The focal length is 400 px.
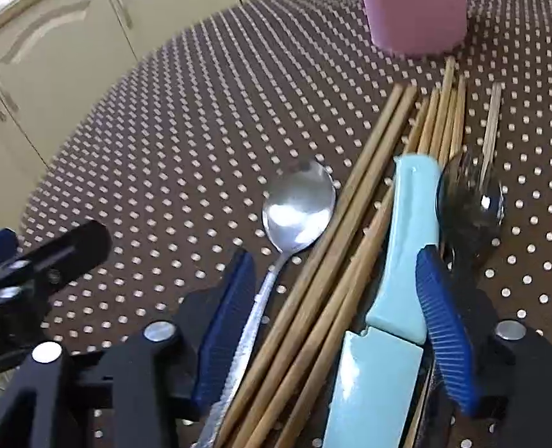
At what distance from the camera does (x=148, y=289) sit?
197 mm

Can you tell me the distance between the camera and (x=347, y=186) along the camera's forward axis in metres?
0.196

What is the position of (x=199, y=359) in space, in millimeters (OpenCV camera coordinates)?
(-17, 29, 80)

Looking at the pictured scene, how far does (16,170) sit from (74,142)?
0.930 m

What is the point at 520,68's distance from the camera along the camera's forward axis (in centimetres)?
22.0

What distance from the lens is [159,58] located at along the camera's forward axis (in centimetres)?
37.3

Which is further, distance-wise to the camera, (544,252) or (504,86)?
(504,86)

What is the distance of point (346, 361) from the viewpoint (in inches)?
5.36

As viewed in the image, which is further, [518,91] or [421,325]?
[518,91]

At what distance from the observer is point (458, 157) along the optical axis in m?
0.184

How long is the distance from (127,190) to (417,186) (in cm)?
18.3

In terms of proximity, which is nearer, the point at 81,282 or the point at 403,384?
the point at 403,384

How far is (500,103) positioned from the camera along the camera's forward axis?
0.669ft

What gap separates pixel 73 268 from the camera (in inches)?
5.21

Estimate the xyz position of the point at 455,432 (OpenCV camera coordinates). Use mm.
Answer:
(60, 79, 118)

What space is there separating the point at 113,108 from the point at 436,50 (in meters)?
0.283

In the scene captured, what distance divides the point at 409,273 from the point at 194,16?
1267mm

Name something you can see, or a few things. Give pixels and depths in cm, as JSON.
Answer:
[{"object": "silver spoon", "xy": [298, 209], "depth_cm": 19.0}, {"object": "dark spoon", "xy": [471, 209], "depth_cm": 15.3}, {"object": "light-blue sheathed knife", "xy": [378, 325], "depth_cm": 14.0}]
